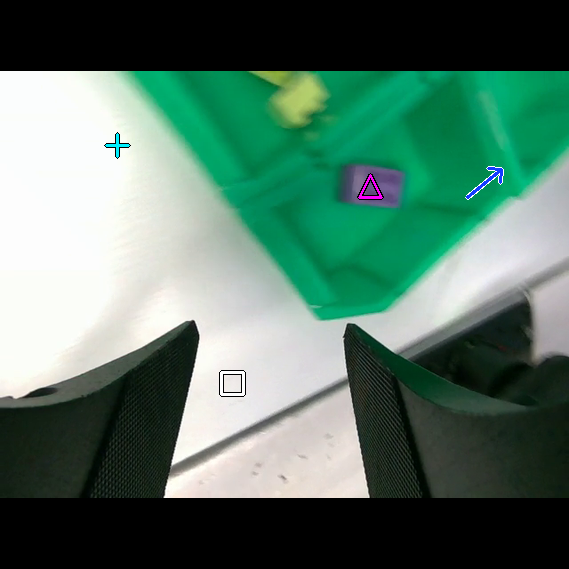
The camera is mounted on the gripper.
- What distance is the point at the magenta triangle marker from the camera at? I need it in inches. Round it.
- 11 inches.
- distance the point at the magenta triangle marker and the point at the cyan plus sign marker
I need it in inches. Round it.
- 8 inches.
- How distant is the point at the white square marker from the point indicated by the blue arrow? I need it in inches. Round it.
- 11 inches.
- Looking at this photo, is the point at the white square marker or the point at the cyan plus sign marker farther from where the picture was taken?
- The point at the white square marker.
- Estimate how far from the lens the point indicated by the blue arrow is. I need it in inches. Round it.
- 10 inches.
